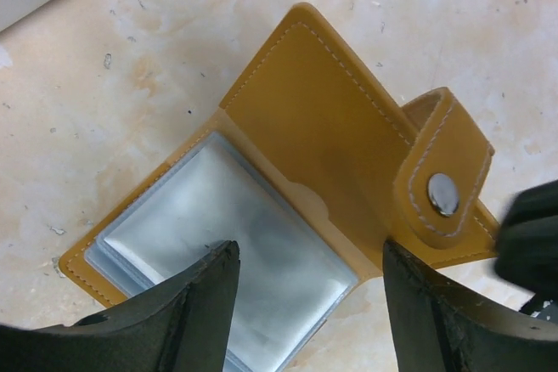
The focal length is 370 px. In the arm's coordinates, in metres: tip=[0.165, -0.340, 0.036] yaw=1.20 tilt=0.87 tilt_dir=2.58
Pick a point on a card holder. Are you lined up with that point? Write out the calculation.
Card holder: pixel (341, 153)
Spot straight below the gripper: (304, 248)
Error right in the image ≈ 0.005 m
Error up in the image ≈ 0.036 m
Image right, in the arm's axes = (cos(yaw), sin(yaw)) = (cos(1.20), sin(1.20)) = (0.362, 0.932)
Image up, in the arm's axes = (-sin(yaw), cos(yaw)) = (-0.932, 0.362)
Move = error right · image right + error up · image up = 0.005 · (0.362, 0.932) + 0.036 · (-0.932, 0.362) = (-0.032, 0.018) m
Goal = tip + move = (0.165, -0.340) + (-0.032, 0.018) = (0.133, -0.322) m
Distance to move = √((-0.032)² + 0.018²) = 0.037 m
Lined up (within 0.02 m)? 0.037 ≥ 0.02, so no
